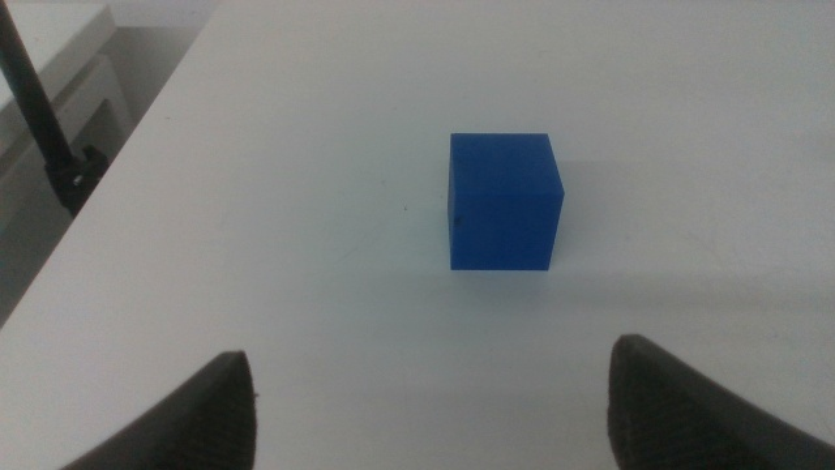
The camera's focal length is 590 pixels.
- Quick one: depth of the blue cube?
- Estimated at 0.257 m.
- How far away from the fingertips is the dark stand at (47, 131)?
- 0.433 m.
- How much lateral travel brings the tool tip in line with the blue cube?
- Probably 0.034 m right.
